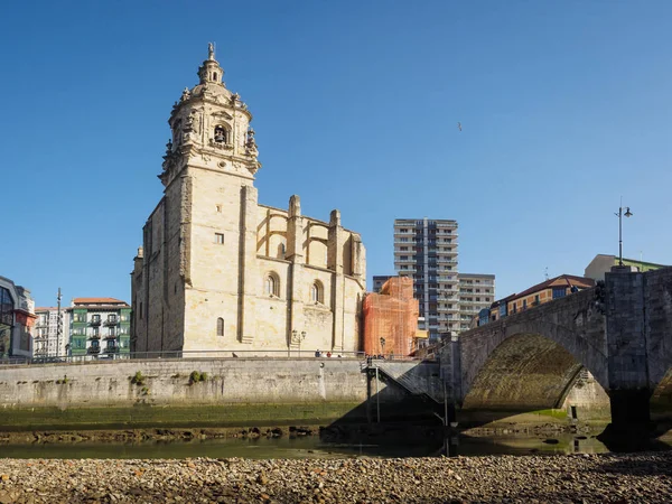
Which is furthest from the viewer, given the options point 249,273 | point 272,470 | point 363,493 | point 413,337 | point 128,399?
point 413,337

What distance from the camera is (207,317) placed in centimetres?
5788

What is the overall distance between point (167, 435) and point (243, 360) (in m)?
7.18

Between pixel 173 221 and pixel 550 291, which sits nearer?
pixel 173 221

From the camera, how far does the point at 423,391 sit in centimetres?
5116

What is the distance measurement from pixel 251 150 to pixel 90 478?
4395 cm

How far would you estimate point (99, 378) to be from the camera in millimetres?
47344

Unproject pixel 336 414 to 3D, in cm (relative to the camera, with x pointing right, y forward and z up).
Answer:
(4, 4919, -1102)

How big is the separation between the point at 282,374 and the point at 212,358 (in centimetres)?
493

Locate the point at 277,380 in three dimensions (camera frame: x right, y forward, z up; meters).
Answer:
(-4.00, 49.50, -8.73)

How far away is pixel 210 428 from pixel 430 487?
2672 cm

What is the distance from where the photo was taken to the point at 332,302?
228 ft

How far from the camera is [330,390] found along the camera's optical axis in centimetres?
4988

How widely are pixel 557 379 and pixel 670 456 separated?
20.8 metres

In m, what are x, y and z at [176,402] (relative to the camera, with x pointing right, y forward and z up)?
(-10.43, 47.50, -9.84)

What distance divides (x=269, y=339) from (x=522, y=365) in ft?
77.8

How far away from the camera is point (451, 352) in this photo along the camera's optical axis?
51.4 metres

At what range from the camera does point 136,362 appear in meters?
48.0

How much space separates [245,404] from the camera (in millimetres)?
48281

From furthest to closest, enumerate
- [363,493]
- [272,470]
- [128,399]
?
1. [128,399]
2. [272,470]
3. [363,493]

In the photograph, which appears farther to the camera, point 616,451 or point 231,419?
point 231,419

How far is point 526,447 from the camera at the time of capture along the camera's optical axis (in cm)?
3853

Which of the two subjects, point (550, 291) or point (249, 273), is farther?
point (550, 291)
